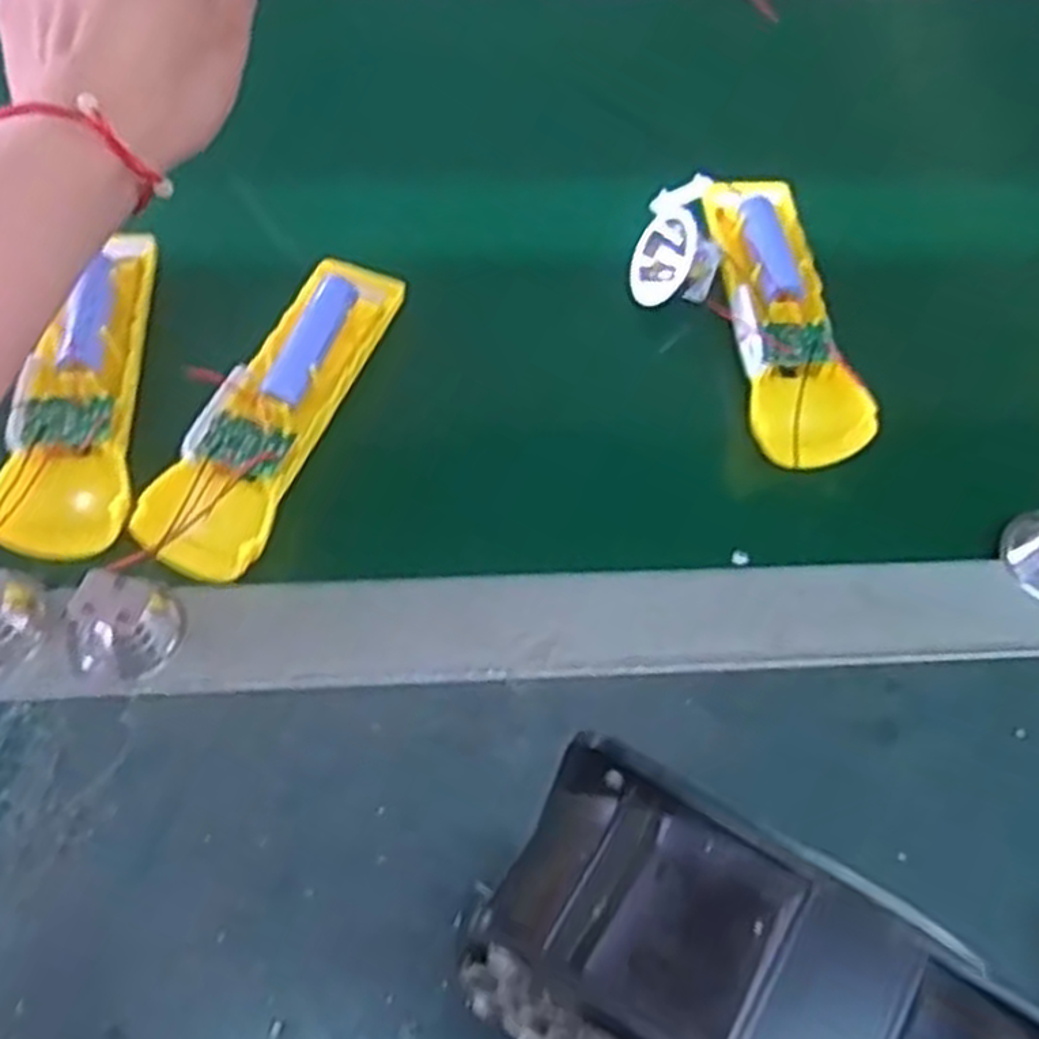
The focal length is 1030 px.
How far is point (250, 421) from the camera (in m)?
0.42
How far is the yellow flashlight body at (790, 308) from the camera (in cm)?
47.7
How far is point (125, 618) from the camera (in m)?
0.37
